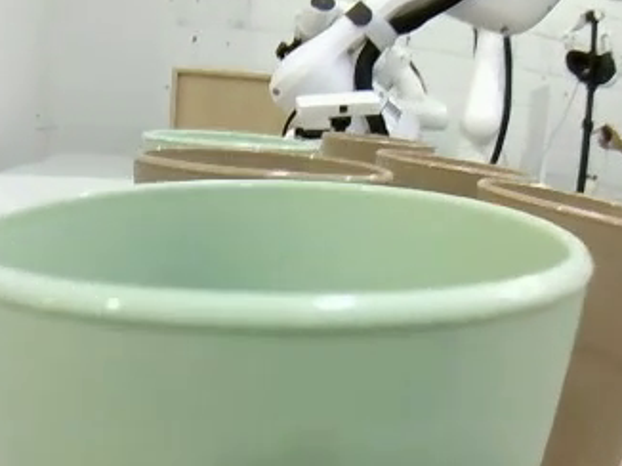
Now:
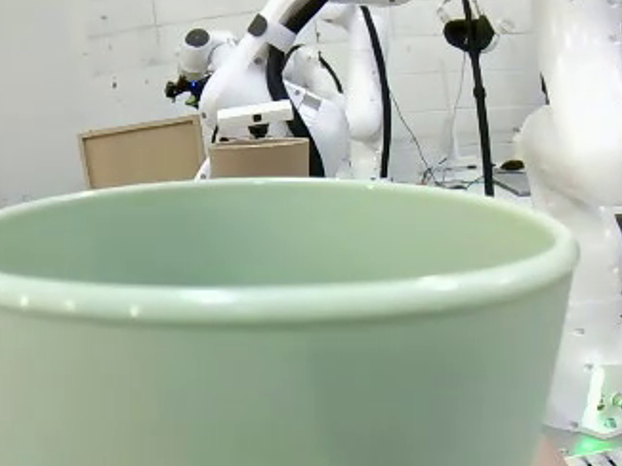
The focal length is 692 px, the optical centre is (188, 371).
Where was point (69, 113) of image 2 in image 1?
[149, 56]
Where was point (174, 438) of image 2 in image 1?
moved
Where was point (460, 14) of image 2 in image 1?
[585, 46]
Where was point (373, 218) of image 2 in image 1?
moved
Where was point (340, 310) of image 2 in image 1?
moved
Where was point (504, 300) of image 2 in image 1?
on the gripper
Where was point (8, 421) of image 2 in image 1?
on the gripper
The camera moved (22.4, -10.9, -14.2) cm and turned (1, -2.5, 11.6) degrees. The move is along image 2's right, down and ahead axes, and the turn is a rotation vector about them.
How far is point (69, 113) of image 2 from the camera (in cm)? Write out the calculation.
Match in image 1: (149, 56)
Lens distortion: too large to triangulate
Depth by eye ≈ 341.2 cm
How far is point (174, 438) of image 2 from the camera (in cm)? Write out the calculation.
Match in image 1: it moved, so can't triangulate
Depth by eye ≈ 5.7 cm
